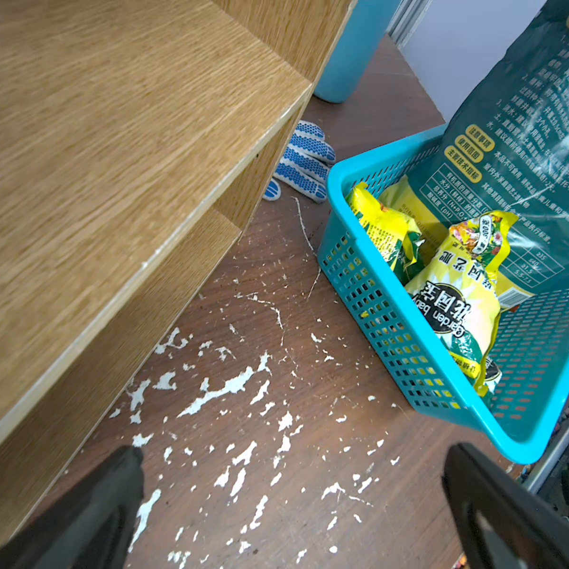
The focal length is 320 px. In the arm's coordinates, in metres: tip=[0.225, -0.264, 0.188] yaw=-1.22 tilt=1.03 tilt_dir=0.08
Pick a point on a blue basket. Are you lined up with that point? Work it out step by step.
Blue basket: pixel (546, 333)
Going straight down, the gripper lands at: (191, 464)
Offset right in the picture ≈ 0.349 m
Offset up in the picture ≈ 0.117 m
Picture right, in the arm's axes = (cos(yaw), sin(yaw)) = (cos(-1.22), sin(-1.22)) = (0.344, -0.939)
Picture up, in the arm's axes = (-sin(yaw), cos(yaw)) = (0.939, 0.344)
Move = offset right × picture right + offset up × picture up = 0.349 × (0.344, -0.939) + 0.117 × (0.939, 0.344) = (0.230, -0.287) m
Goal = tip + move = (0.225, -0.264) + (0.230, -0.287) = (0.455, -0.551) m
Length of the move = √(0.230² + (-0.287)²) = 0.368 m
Lined up (within 0.02 m)? 0.368 ≥ 0.02, so no
